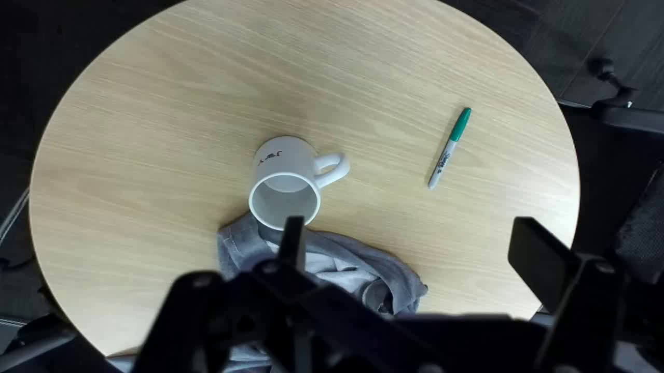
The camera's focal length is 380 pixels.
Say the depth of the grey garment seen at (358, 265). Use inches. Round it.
25 inches
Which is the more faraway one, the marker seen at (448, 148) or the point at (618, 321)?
the marker seen at (448, 148)
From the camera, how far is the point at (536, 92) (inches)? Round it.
21 inches
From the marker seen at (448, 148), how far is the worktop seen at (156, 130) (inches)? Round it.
16 inches
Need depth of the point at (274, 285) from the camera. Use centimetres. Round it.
11 centimetres
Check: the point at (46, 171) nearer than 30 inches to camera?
yes
